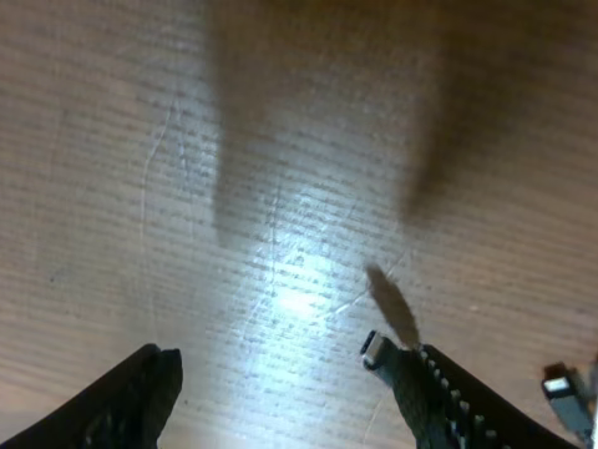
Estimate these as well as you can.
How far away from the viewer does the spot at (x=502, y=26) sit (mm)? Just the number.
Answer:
88
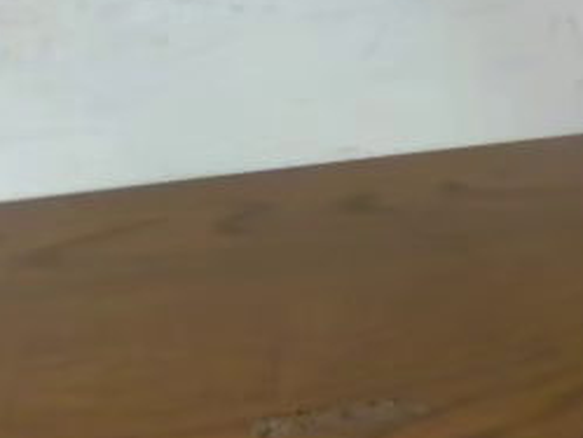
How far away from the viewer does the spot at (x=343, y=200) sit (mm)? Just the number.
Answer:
556
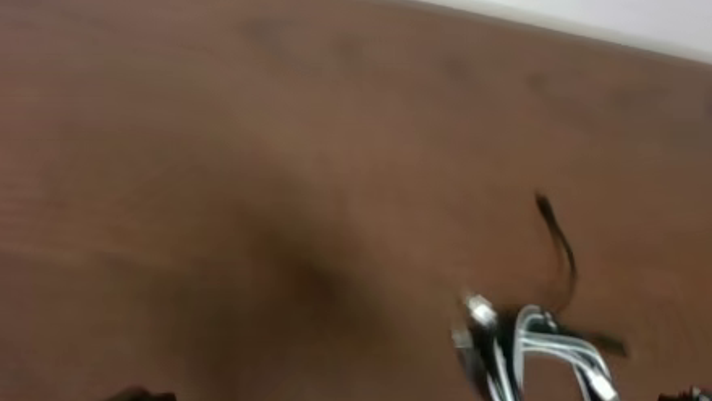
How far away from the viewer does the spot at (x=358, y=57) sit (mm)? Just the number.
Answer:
516
